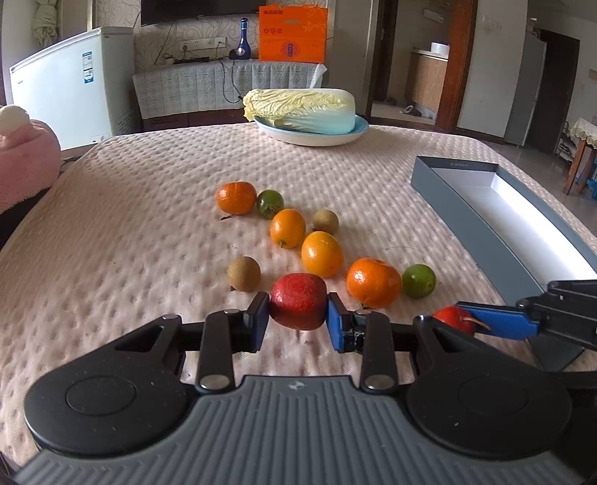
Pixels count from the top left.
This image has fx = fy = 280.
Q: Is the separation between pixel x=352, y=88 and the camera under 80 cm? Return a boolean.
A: False
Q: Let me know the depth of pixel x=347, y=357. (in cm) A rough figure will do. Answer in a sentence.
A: Relative to the camera, pixel x=347, y=357 sits at a depth of 16 cm.
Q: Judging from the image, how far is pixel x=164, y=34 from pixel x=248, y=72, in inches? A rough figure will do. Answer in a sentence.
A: The estimated distance from pixel x=248, y=72 to pixel x=164, y=34 is 33 in.
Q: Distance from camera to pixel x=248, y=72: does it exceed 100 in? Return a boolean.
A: False
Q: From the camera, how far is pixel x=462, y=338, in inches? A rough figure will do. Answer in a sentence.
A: Looking through the camera, pixel x=462, y=338 is about 3 in away.
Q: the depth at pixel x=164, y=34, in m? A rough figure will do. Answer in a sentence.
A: Relative to the camera, pixel x=164, y=34 sits at a depth of 1.48 m.
